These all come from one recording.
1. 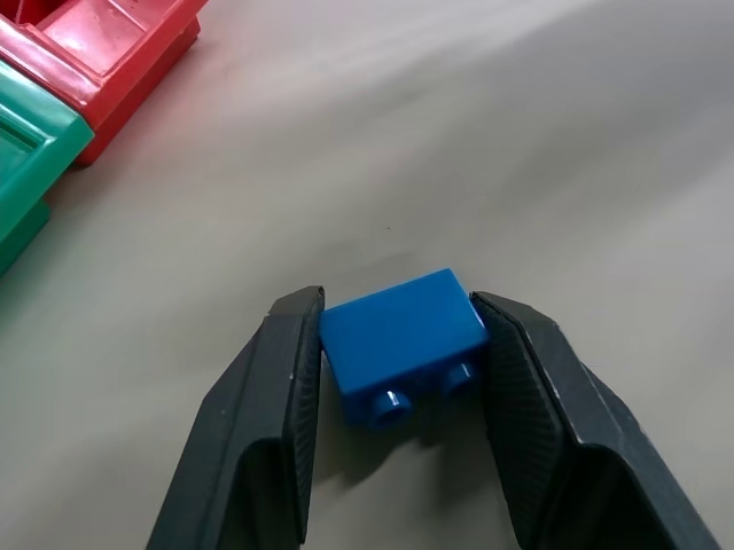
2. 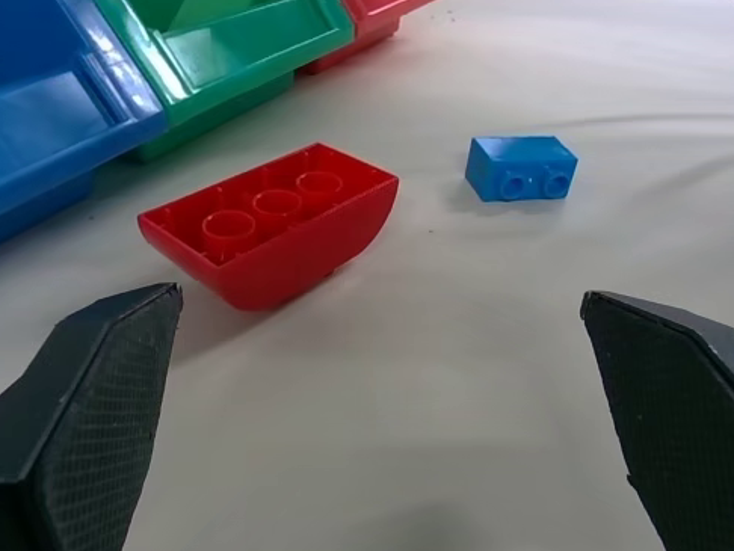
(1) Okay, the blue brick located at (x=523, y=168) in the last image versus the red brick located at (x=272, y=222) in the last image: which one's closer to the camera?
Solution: The red brick is closest.
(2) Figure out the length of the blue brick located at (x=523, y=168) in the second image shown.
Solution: It's about 3.8 cm long.
